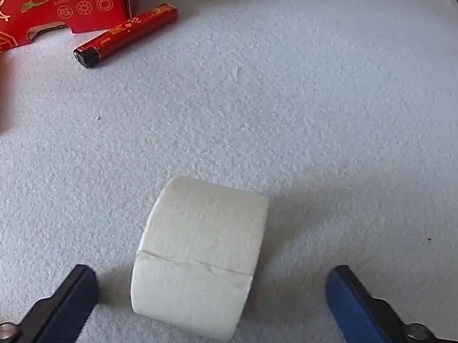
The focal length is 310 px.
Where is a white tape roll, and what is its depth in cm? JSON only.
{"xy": [203, 266], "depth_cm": 7.4}
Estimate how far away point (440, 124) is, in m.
0.155
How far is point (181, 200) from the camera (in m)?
0.083
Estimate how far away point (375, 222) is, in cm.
12.7
